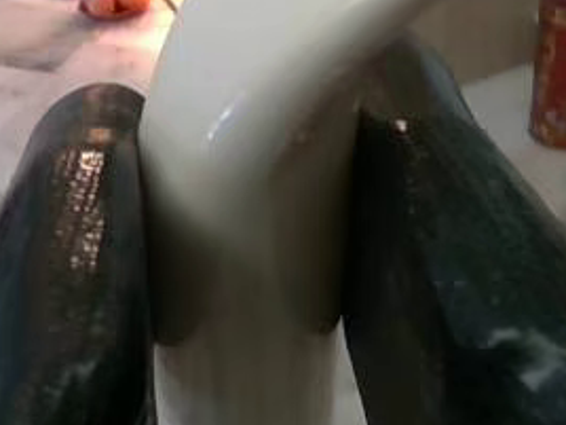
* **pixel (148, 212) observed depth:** 3 in
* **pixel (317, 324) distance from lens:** 3 in
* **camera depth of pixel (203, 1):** 3 in
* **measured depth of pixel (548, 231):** 3 in
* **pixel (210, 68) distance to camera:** 3 in
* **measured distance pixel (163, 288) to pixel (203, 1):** 1 in
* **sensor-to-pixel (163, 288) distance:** 3 in
